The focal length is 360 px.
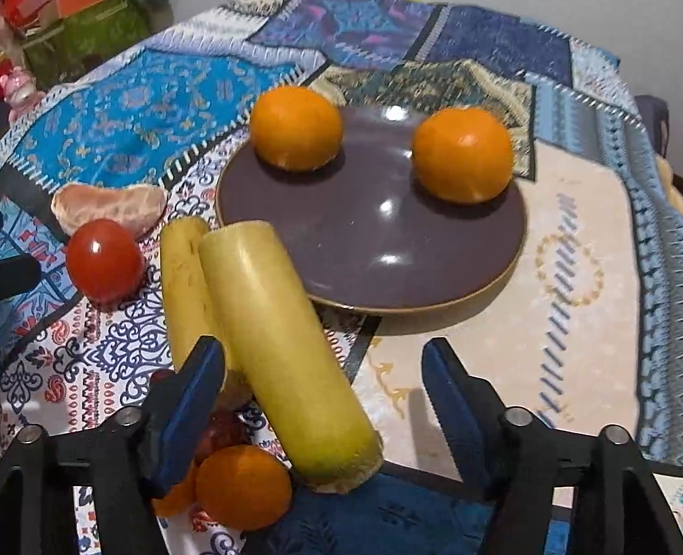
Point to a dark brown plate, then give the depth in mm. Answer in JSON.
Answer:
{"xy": [373, 248], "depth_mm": 205}

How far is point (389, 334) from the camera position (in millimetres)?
177

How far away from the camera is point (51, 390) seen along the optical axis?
0.15 m

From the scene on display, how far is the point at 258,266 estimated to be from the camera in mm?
137

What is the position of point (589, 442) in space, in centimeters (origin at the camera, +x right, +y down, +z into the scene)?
(6.1, 4.1, 6.8)

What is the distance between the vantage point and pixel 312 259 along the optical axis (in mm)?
196

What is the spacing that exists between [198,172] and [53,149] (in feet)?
0.57

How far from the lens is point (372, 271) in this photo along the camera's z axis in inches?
7.61

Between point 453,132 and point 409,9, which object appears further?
point 409,9

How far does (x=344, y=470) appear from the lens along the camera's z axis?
0.12 metres

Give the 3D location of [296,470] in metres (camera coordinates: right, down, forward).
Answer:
(-0.016, 0.075, 0.127)

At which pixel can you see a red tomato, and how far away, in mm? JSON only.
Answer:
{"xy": [105, 261], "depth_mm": 167}

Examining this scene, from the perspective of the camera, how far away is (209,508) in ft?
0.36

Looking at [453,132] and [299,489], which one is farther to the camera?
[453,132]

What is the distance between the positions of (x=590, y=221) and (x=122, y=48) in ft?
5.35

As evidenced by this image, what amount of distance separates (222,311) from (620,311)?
0.763 ft

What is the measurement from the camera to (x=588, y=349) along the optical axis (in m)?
0.17

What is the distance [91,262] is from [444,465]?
0.20 metres

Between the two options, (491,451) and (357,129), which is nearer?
(491,451)

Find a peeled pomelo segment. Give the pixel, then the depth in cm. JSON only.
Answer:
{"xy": [111, 207], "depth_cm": 20.3}
